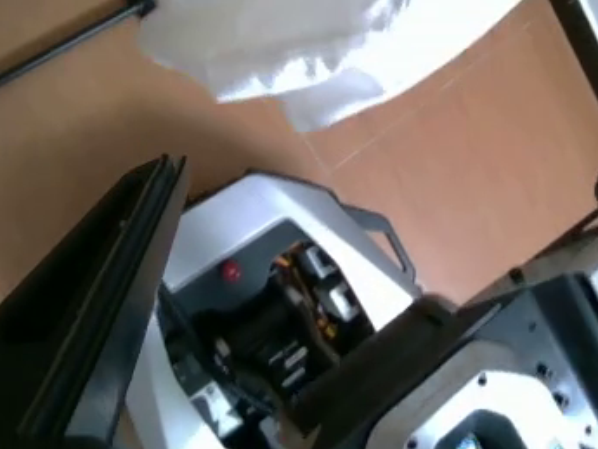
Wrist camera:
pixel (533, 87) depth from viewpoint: 144.5 cm
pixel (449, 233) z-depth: 137.3 cm
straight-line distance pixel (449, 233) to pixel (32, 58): 97.1 cm
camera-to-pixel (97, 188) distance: 113.9 cm
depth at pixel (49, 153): 111.2 cm
